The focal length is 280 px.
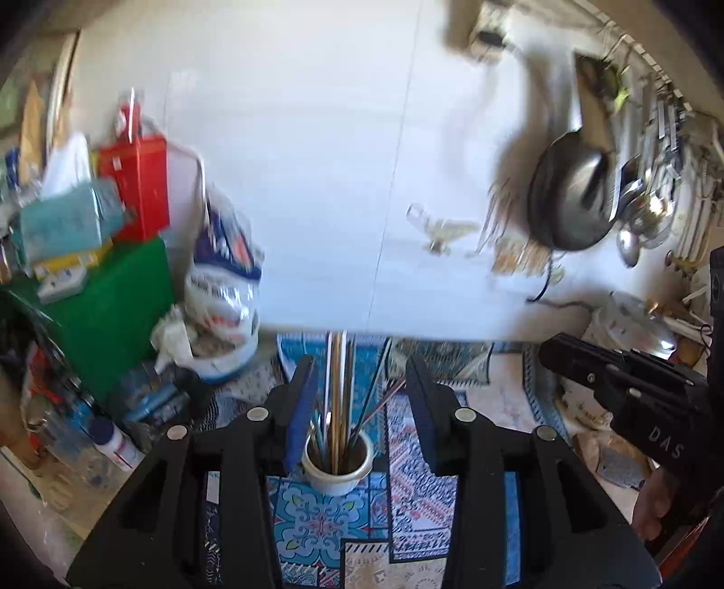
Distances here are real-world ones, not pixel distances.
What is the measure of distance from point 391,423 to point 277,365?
25.0cm

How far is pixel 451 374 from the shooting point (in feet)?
1.905

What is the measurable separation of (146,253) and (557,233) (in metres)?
0.717

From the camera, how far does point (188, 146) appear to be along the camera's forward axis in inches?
14.97

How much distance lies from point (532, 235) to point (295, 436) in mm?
537

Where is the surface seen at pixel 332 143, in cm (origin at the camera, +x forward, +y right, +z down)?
(39.3, -4.8, -23.3)

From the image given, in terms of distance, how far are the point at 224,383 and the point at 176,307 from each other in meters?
0.201

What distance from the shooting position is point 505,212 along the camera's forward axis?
43.9 cm

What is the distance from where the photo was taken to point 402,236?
473 millimetres

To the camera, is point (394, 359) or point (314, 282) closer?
point (314, 282)

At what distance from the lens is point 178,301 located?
534mm

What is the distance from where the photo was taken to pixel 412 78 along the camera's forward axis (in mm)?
331

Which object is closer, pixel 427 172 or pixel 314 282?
pixel 427 172

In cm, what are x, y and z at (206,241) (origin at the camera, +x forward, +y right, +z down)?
(39.1, -25.0, -8.1)

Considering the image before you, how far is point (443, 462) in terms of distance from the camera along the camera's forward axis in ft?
0.212

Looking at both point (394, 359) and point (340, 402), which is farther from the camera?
point (394, 359)

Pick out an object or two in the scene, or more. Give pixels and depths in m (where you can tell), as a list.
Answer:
- white tiled wall (317, 159): 0.406 m
- white cup (337, 469): 0.331 m
- green box (113, 313)
- utensils (344, 390): 0.347 m
- patterned cloth (317, 526): 0.284 m
- plastic bag (226, 272): 0.400 m

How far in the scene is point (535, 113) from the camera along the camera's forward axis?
335 millimetres
